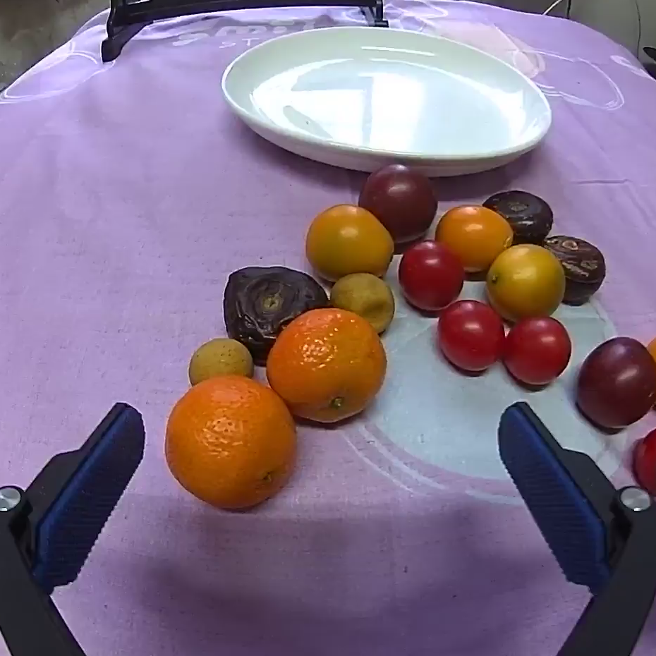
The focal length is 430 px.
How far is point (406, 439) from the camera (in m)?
0.159
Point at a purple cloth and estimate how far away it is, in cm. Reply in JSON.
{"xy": [46, 279], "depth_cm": 21.1}
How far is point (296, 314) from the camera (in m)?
0.173
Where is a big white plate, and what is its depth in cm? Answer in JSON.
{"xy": [355, 98], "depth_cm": 33.0}
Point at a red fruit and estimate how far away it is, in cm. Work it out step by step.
Position in the image: (469, 330)
Opposite edges: (471, 300), (471, 372)
Apparent size = 372 - 300 = 72 px
Physical size ≈ 3.0 cm
Distance from the camera = focal length * physical size / apparent size = 430 * 3.0 / 72 = 17.9 cm
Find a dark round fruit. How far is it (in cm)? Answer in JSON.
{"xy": [618, 378], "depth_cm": 14.2}
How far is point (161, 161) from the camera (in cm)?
27.9
